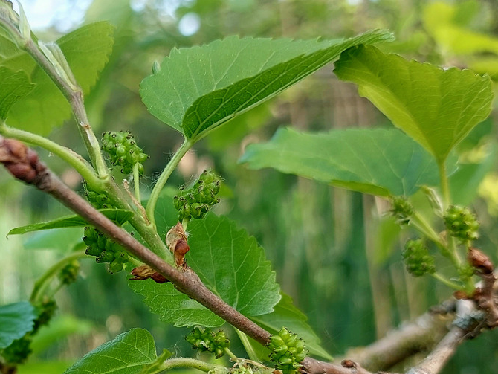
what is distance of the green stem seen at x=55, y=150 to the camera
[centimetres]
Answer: The camera is 19 cm from the green stem seen at x=55, y=150.
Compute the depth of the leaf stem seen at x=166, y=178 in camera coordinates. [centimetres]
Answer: Depth: 20 cm.
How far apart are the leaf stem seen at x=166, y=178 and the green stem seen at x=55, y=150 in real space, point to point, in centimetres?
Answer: My estimate is 3 cm.
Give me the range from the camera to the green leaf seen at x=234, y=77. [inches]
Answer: Somewhere near 9 in.
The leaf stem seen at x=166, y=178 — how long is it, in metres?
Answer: It's 0.02 m long.
